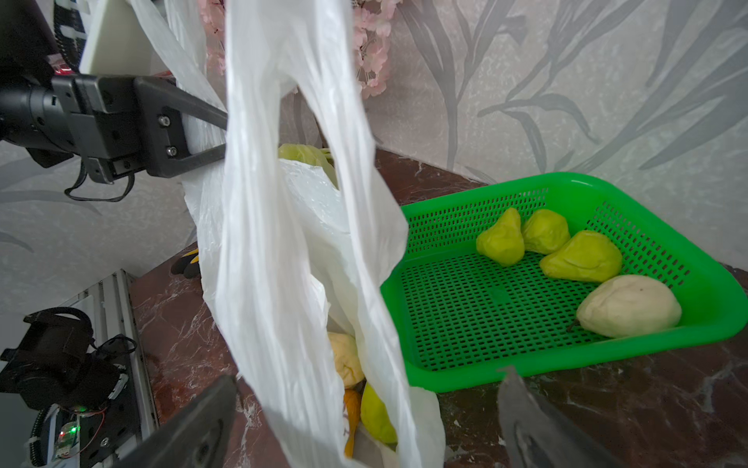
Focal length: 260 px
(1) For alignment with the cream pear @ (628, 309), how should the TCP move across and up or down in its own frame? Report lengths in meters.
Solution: right: 0.300, down: 0.117
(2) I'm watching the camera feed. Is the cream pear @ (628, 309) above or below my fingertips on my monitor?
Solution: above
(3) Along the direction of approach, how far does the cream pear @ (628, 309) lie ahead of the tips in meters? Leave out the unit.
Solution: 0.174
